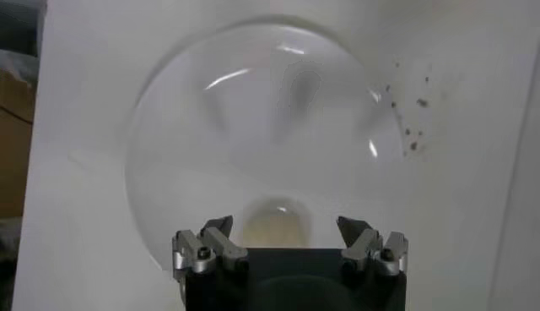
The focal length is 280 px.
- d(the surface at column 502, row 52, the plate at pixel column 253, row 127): 0.328 m
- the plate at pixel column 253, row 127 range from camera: 0.309 m
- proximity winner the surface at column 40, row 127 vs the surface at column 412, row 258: the surface at column 40, row 127
